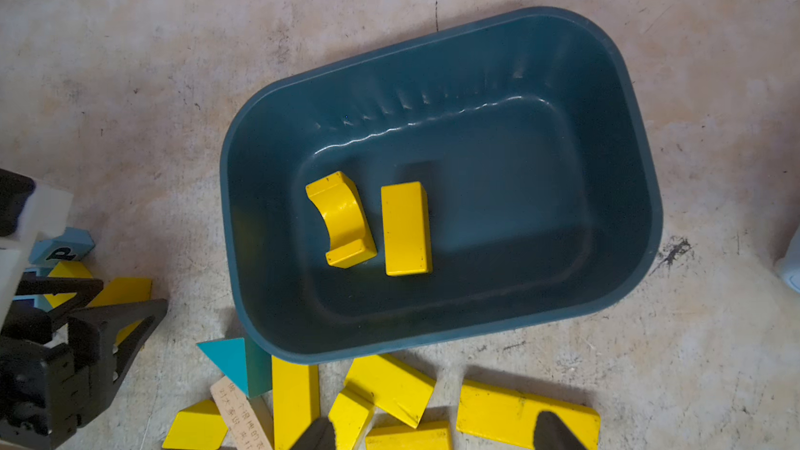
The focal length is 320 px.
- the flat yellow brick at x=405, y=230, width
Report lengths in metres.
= 0.031
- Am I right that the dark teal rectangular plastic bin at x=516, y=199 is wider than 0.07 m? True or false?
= true
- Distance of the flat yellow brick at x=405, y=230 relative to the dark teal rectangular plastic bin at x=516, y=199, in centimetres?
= 8.5
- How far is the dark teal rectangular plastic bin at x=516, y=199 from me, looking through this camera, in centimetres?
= 23.8
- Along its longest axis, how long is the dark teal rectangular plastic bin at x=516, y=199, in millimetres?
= 249
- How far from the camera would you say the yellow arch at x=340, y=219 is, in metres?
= 0.236
